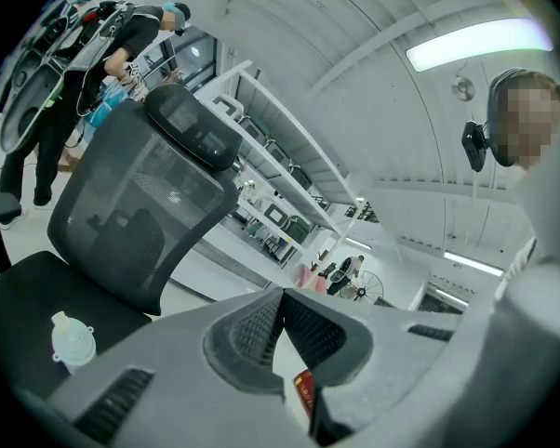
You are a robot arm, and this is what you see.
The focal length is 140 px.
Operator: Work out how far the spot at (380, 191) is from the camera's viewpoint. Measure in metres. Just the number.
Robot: 2.141
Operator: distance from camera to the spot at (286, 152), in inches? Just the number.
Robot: 47.5
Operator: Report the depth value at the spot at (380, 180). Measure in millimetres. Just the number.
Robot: 2152
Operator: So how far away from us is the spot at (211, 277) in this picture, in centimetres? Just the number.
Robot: 139.1
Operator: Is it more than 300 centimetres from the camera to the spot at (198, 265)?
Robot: no
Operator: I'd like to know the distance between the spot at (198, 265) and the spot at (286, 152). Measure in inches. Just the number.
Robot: 58.1
